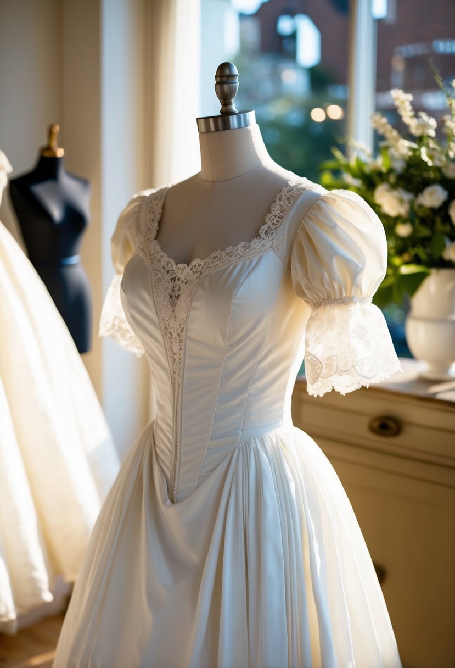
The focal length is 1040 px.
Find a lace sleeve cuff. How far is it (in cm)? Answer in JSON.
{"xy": [347, 346], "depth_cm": 172.5}
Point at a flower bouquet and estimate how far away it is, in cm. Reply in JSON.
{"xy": [407, 190], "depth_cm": 236.0}
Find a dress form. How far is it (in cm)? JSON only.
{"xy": [57, 234], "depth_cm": 265.3}
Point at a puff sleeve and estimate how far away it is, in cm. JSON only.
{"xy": [343, 294], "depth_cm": 173.9}
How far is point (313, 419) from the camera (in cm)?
242.0
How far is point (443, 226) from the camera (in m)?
2.312
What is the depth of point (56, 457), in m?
2.502
